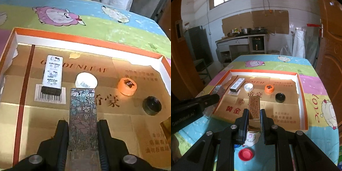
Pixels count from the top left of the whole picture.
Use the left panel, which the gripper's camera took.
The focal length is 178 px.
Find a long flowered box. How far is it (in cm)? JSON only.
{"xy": [84, 117], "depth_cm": 12.1}
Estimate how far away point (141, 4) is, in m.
1.463
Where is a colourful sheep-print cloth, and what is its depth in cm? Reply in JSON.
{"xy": [56, 14], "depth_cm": 41.8}
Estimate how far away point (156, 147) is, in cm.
22.0
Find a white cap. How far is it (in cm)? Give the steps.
Position in the image: (86, 81)
Edges: (75, 79), (97, 81)
Apparent span = √((97 − 75)² + (81 − 79)²) = 22 px
Actual span ≈ 3.1 cm
Depth = focal length × actual span / apparent span = 178 × 3.1 / 22 = 25.1 cm
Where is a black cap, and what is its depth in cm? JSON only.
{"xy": [152, 105], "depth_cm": 25.5}
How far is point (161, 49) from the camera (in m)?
0.447
